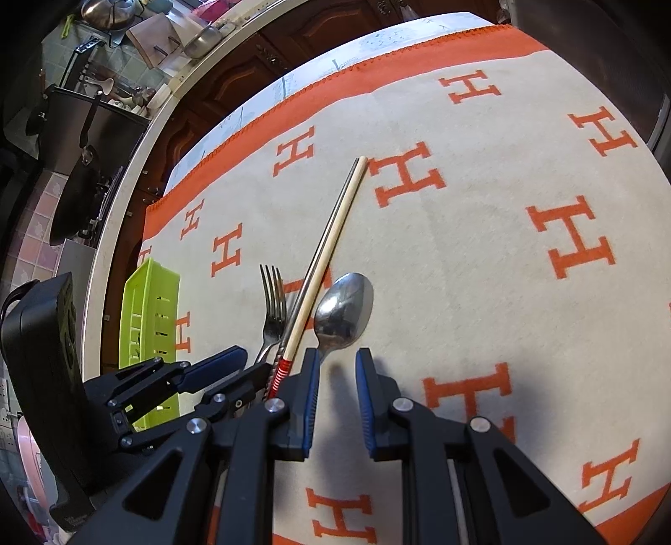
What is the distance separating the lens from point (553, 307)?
0.10 metres

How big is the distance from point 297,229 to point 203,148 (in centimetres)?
36.4

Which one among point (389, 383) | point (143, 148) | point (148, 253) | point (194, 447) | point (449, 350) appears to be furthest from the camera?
point (143, 148)

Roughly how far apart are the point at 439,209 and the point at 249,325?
159 mm

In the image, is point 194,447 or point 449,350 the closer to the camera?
point 194,447

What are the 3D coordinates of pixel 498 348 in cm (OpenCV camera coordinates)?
(8.0, 3.0, 10.6)

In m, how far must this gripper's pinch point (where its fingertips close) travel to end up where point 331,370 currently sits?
0.02

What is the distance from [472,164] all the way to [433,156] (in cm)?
2.8

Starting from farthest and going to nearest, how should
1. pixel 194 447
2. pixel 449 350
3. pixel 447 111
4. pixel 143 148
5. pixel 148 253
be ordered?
pixel 143 148 > pixel 148 253 > pixel 447 111 > pixel 449 350 > pixel 194 447

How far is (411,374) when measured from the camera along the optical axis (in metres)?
0.13

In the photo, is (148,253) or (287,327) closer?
(287,327)

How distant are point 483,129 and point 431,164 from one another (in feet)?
0.17

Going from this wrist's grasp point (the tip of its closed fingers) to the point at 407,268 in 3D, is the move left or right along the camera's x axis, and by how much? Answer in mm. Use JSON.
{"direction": "right", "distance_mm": 39}

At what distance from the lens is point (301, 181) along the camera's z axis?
0.660 ft

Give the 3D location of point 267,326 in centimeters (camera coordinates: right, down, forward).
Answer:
(-4.8, 2.7, 17.2)

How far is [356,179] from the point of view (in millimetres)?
171

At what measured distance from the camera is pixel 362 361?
0.11 meters

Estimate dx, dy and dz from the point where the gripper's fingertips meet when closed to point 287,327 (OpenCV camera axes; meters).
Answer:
(-0.033, -0.011, 0.037)

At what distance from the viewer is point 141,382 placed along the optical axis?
122 mm

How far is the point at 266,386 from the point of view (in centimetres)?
16.2

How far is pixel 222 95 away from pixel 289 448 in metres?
0.94

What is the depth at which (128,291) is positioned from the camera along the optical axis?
0.29 m

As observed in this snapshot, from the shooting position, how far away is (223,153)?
0.996 feet

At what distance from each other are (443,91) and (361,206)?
0.437ft

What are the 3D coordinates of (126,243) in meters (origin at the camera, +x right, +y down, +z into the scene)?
(-0.458, -0.099, 0.413)

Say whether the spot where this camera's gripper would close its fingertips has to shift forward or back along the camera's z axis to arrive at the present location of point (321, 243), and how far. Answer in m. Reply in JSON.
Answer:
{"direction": "forward", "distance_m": 0.040}

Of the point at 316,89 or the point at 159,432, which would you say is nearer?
the point at 159,432
